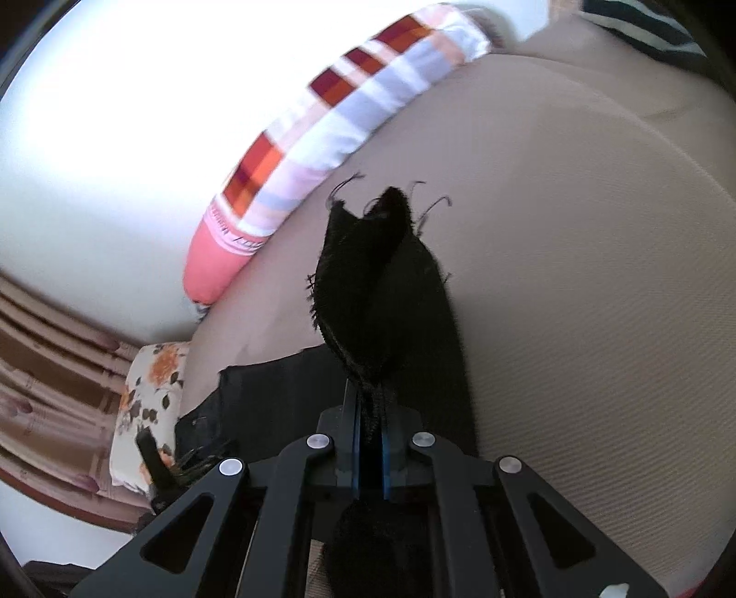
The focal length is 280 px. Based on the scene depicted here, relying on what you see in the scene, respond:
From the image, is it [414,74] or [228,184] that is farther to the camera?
[228,184]

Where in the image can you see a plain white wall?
[92,138]

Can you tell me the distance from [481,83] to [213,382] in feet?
2.370

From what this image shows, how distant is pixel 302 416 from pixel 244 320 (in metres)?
0.297

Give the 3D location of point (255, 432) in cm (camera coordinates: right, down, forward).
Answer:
(-14.7, 15.9, 33.4)

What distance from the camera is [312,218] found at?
44.0 centimetres

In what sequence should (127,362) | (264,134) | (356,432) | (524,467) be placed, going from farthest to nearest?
(127,362) > (264,134) > (356,432) > (524,467)

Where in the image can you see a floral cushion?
[147,405]

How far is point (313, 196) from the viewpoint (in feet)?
1.550

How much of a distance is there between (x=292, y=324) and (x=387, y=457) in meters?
0.305

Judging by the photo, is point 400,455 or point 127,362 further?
point 127,362

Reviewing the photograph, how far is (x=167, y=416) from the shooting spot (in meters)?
0.732

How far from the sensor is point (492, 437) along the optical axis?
5.59 inches

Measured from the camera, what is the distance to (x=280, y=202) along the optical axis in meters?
0.471

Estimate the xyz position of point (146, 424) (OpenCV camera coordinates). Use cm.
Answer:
(-75.9, 39.0, 70.9)

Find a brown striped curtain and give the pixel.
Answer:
(46, 350)

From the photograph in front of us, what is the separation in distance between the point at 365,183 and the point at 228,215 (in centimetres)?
30.4

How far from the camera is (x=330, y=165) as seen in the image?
1.414 ft

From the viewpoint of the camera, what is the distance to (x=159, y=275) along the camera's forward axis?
74.9 cm

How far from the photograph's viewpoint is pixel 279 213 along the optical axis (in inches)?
19.55
